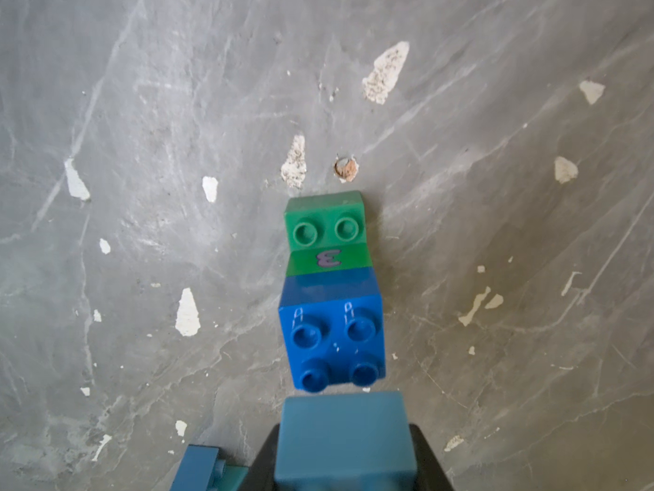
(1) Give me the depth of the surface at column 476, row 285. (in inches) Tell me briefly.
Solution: In this image, the depth of the surface at column 476, row 285 is roughly 6.4 in.
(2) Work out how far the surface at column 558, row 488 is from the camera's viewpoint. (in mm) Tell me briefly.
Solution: The surface at column 558, row 488 has a depth from the camera of 224 mm.
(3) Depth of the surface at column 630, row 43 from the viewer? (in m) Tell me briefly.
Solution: In this image, the depth of the surface at column 630, row 43 is roughly 0.124 m.
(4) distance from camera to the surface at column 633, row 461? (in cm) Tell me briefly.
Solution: In camera coordinates, the surface at column 633, row 461 has a depth of 21.5 cm.
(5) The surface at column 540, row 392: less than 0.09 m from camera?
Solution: No
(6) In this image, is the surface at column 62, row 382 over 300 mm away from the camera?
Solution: No
